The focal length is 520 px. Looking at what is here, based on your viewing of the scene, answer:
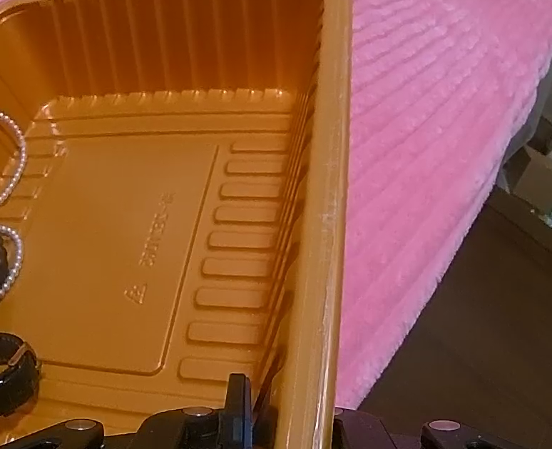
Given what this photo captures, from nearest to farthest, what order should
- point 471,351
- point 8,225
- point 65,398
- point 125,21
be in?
1. point 65,398
2. point 8,225
3. point 125,21
4. point 471,351

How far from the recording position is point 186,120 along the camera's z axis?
27.8 centimetres

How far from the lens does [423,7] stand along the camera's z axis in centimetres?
58.2

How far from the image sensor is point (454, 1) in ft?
2.120

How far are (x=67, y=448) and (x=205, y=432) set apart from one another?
2.7cm

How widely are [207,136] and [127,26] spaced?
0.263 feet

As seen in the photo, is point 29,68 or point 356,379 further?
point 29,68

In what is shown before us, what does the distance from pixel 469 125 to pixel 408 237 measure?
17.0 centimetres

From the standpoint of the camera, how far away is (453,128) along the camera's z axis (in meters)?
0.424

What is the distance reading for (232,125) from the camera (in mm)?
270

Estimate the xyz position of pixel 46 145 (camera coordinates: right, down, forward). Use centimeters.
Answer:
(-12.6, -4.5, 27.4)

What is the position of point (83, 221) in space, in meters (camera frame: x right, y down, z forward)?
(-0.090, -0.002, 0.238)

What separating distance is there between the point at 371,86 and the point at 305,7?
180 mm

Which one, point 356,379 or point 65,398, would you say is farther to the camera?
point 356,379

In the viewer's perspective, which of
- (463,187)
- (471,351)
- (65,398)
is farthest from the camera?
(471,351)

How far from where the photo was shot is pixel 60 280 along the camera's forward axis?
0.217m

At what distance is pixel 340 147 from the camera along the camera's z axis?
157 millimetres

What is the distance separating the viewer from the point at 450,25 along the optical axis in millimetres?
579

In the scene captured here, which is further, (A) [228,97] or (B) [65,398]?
(A) [228,97]

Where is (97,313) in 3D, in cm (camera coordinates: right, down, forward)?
(-7.2, 3.5, 20.6)

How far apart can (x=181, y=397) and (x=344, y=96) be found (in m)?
0.119

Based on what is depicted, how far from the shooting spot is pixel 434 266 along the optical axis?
32.0cm

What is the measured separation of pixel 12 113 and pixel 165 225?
0.414ft
